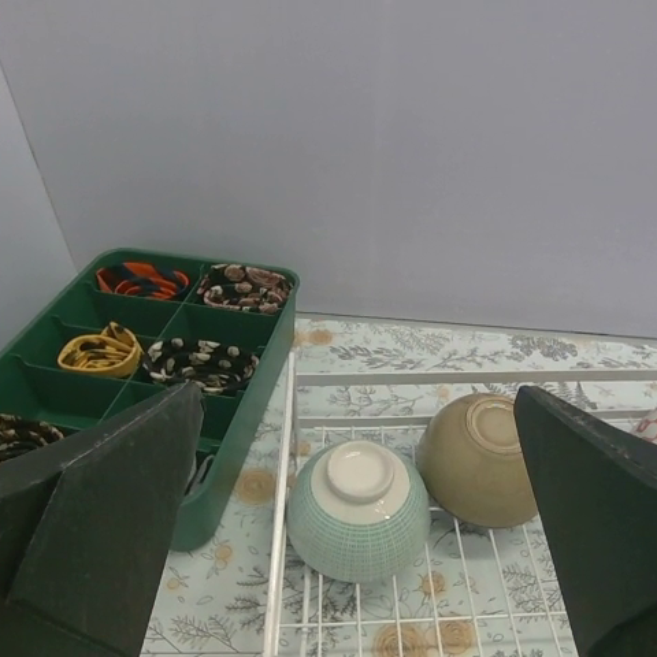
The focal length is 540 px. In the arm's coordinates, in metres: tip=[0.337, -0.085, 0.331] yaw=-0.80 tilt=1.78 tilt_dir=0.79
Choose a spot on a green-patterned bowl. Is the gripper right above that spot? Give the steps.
Green-patterned bowl: at (356, 516)
Where the gripper would land: below the image
Offset right in the image: about 0.013 m
Offset up in the image: about 0.103 m
Image right, in the arm's axes = (cos(yaw), sin(yaw)) = (cos(-0.80), sin(-0.80)) = (0.697, -0.717)
Image up, in the arm's axes = (-sin(yaw), cos(yaw)) = (0.717, 0.697)
Move = offset right * image right + offset up * image up = 0.013 * (0.697, -0.717) + 0.103 * (0.717, 0.697) = (0.083, 0.062) m
New position = tip + move = (0.337, -0.085) + (0.083, 0.062) = (0.420, -0.023) m
Length of the move = sqrt(0.083^2 + 0.062^2) = 0.104 m
Lined up (within 0.02 m)? 0.104 >= 0.02, so no
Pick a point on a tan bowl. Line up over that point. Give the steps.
Tan bowl: at (470, 457)
Where the gripper would land: below the image
Offset right in the image: about 0.095 m
Offset up in the image: about 0.148 m
Image right, in the arm's axes = (cos(yaw), sin(yaw)) = (cos(-0.80), sin(-0.80)) = (0.697, -0.717)
Image up, in the arm's axes = (-sin(yaw), cos(yaw)) = (0.717, 0.697)
Move = offset right * image right + offset up * image up = 0.095 * (0.697, -0.717) + 0.148 * (0.717, 0.697) = (0.172, 0.035) m
New position = tip + move = (0.337, -0.085) + (0.172, 0.035) = (0.509, -0.050) m
Length of the move = sqrt(0.172^2 + 0.035^2) = 0.176 m
Already lined up (within 0.02 m)? 0.176 >= 0.02, so no
